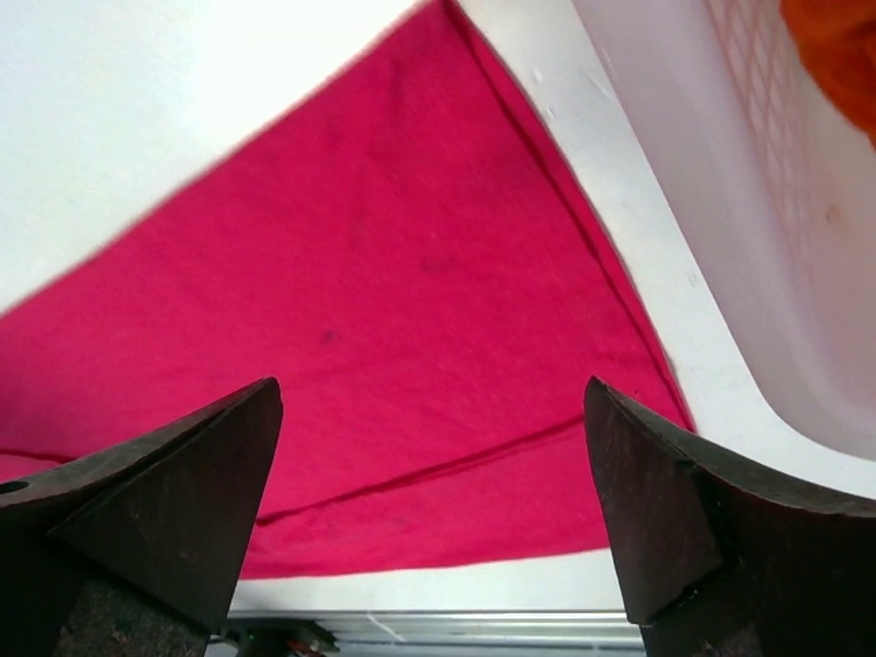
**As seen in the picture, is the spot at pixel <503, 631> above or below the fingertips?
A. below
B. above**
A

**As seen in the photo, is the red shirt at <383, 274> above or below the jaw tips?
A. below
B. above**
B

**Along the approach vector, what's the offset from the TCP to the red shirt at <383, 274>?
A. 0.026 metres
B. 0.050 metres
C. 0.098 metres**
C

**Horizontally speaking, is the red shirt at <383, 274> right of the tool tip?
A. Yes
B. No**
B

